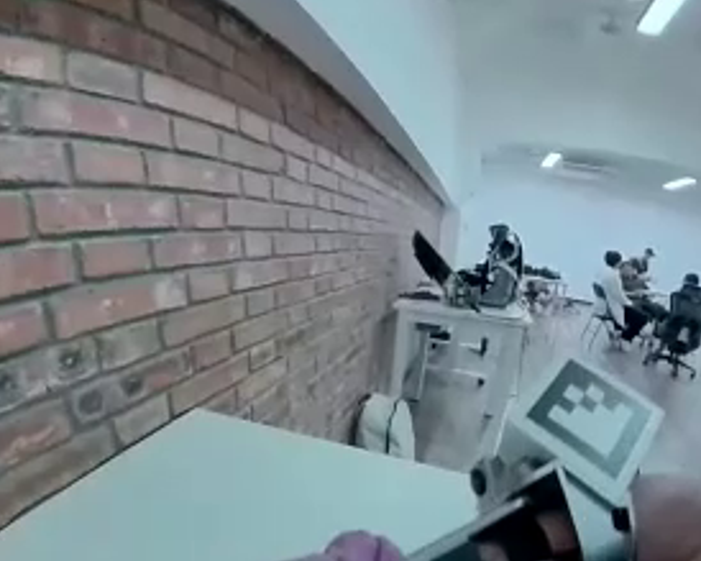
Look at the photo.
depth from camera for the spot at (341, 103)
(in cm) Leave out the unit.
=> 124.7
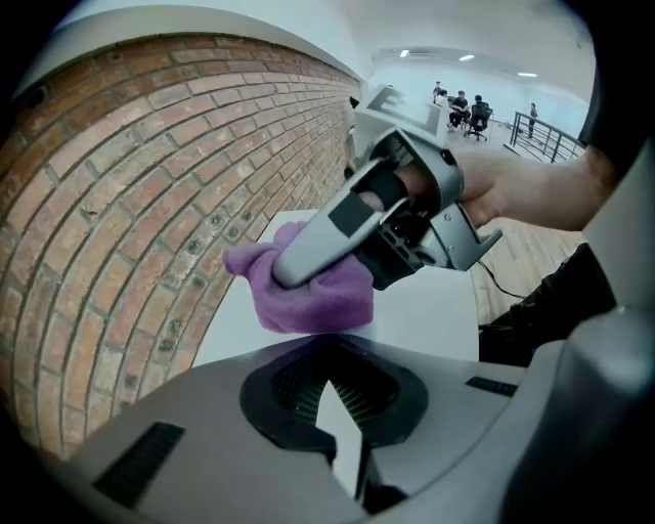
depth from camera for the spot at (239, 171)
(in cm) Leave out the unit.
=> 41.2
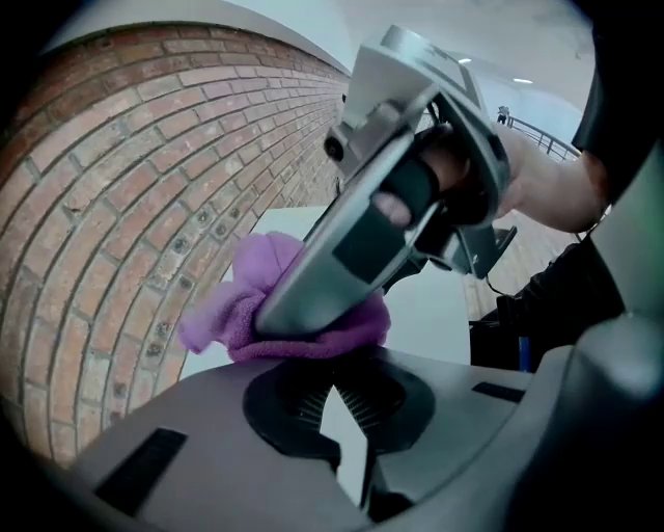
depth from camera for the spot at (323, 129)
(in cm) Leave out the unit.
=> 102.9
